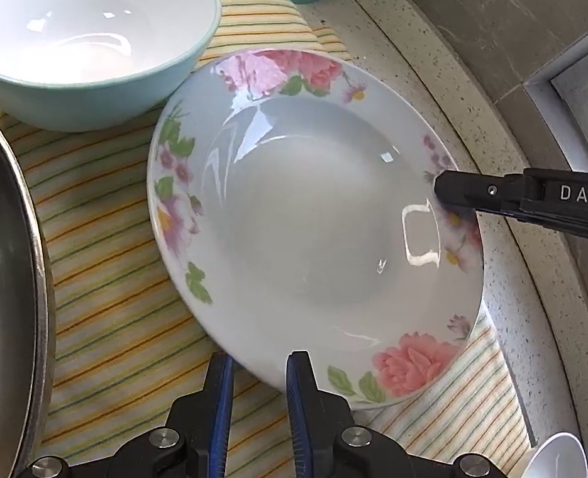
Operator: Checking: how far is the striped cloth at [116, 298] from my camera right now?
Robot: Roughly 0.139 m
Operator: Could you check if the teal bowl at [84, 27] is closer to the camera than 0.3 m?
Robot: Yes
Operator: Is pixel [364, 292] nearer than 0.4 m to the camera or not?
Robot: Yes
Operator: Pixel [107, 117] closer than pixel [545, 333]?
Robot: Yes
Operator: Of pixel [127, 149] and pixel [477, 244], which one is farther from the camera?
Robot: Pixel [477, 244]
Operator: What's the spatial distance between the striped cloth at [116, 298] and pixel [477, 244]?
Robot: Roughly 0.184 m
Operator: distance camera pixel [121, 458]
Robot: Roughly 0.063 m
